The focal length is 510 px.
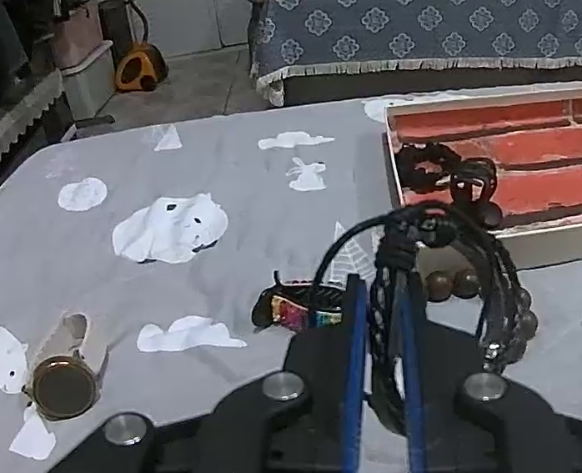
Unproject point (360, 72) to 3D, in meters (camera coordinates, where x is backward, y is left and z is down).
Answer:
(-1.575, -0.218, -0.525)

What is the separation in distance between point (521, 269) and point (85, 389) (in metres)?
0.308

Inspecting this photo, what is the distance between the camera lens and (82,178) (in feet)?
1.804

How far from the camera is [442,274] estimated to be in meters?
0.336

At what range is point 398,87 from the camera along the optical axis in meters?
1.608

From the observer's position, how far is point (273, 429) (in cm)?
7.5

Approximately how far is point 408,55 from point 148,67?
2.022m

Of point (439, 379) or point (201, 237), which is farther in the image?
point (201, 237)

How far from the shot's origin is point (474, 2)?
1.447m

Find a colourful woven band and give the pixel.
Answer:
(293,311)

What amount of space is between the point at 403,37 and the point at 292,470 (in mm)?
1631

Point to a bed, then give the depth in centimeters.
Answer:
(446,15), 147.3 centimeters

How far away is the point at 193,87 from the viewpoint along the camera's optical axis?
296.9 cm

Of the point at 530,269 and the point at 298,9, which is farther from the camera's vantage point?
the point at 298,9

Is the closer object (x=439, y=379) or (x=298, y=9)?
(x=439, y=379)

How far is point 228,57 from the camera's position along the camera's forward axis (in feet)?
10.984

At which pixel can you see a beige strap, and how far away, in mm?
(67,369), 297 mm

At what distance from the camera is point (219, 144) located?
0.574 m

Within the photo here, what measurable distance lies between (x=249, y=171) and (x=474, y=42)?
131.1cm

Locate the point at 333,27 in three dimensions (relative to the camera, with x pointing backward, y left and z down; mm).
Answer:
(-1500, -123, -645)

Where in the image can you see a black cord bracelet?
(433, 265)
